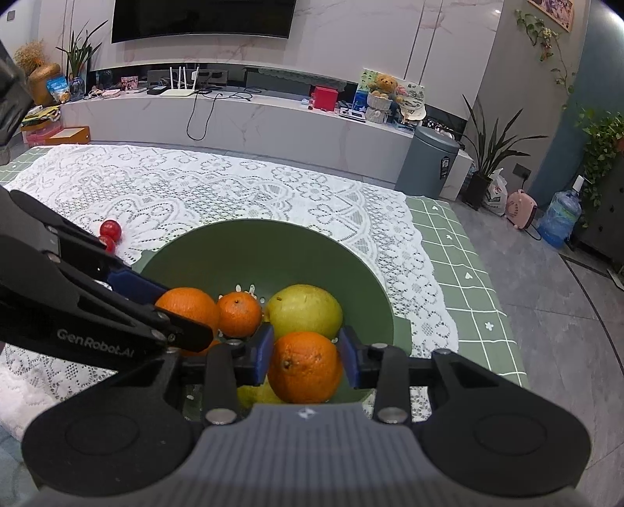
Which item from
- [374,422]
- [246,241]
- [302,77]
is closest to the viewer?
[374,422]

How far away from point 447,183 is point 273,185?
1421 mm

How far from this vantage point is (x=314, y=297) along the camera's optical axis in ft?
0.793

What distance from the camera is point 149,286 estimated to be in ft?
0.567

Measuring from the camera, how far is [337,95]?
56.14 inches

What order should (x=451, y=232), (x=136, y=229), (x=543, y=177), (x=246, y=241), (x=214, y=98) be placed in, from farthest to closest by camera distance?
(x=543, y=177), (x=214, y=98), (x=451, y=232), (x=136, y=229), (x=246, y=241)

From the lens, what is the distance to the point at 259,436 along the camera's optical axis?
49 mm

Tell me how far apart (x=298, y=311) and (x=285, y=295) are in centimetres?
2.0

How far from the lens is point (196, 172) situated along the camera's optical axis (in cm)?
48.5

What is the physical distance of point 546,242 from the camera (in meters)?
1.602

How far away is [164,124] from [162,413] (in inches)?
71.04

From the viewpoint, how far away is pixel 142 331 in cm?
9.7

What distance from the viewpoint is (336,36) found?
127.8 cm

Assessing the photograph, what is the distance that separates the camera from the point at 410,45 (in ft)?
4.150

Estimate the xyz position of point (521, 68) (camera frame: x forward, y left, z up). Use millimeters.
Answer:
(1178, -1383, 1255)

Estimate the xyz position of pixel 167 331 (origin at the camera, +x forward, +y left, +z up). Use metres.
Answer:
(0.129, 0.068, -0.034)

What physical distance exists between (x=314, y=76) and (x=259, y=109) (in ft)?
1.415

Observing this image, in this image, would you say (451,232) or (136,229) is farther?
(451,232)

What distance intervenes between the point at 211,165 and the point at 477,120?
1717mm

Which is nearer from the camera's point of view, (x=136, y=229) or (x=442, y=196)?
(x=136, y=229)

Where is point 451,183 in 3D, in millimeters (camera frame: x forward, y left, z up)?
(1538, -853, 471)

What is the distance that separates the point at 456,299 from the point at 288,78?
65.59 inches

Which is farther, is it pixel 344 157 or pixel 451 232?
pixel 344 157
